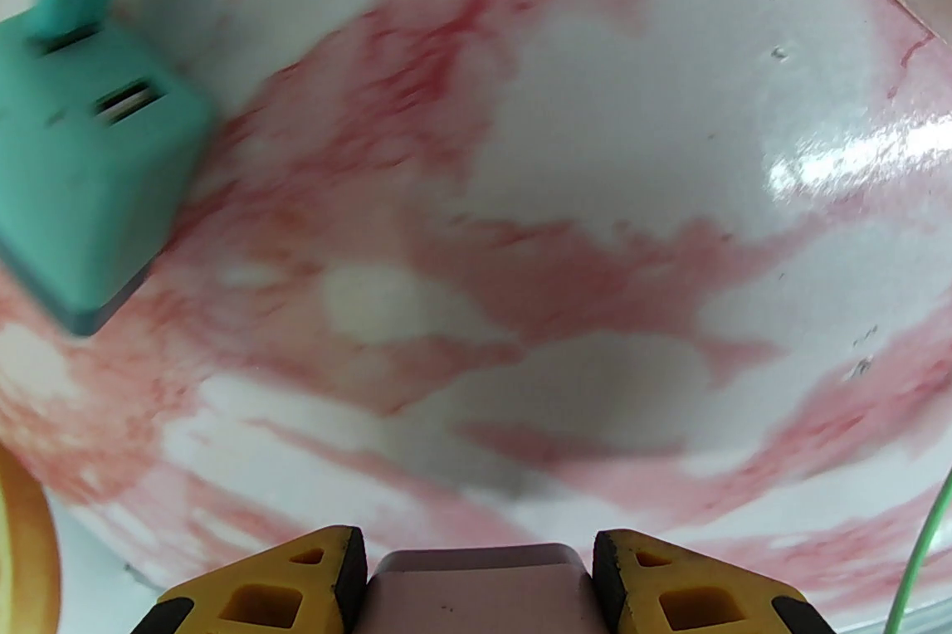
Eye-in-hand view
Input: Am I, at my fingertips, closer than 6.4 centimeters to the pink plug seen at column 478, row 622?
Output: yes
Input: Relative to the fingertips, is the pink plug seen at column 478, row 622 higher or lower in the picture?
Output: lower
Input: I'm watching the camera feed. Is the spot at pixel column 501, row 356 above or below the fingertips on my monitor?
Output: above
